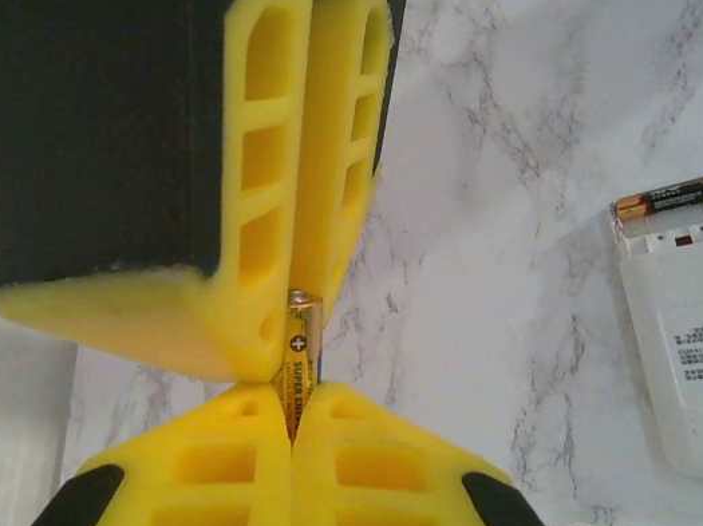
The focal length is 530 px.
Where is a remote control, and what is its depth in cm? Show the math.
Position in the image: (678, 363)
Edge pixels: (664, 188), (664, 450)
Span in pixels = 450 - 188 = 262 px
Physical span ≈ 11.7 cm
Depth = focal length × physical span / span in pixels = 530 × 11.7 / 262 = 23.7 cm
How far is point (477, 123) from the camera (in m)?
0.33
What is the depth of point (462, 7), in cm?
36.8
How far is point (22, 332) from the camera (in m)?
0.56
